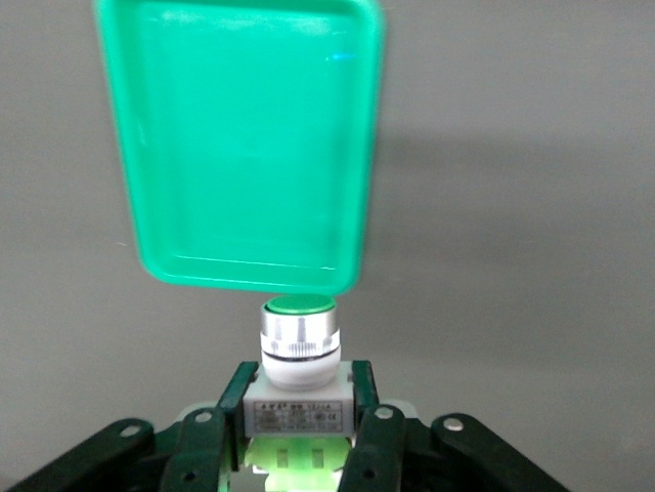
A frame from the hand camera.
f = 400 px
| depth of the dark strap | Can't see any dark strap. |
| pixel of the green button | (298, 355) |
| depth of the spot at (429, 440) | 11 cm. |
